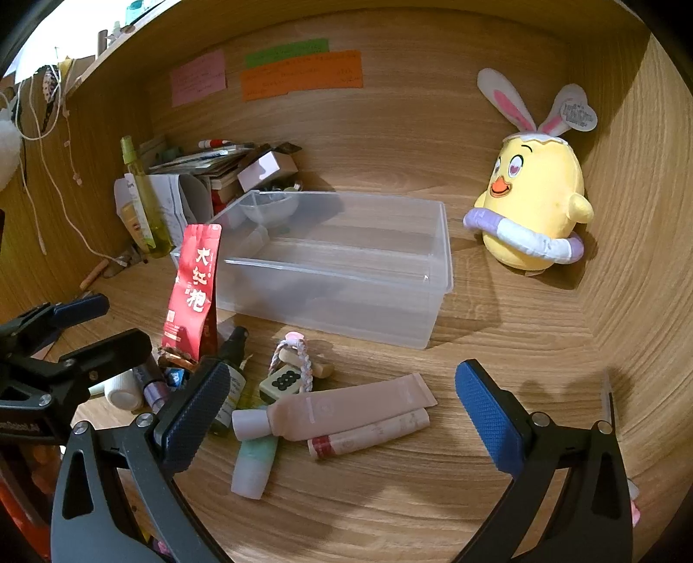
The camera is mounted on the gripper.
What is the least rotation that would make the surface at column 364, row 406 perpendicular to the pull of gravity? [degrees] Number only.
15
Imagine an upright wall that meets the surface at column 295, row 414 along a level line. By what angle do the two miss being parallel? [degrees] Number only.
53
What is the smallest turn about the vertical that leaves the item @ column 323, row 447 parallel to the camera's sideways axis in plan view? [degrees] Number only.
16
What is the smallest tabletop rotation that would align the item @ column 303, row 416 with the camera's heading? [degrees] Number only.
76
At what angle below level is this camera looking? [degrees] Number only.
38
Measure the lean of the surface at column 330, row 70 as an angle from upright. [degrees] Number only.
1
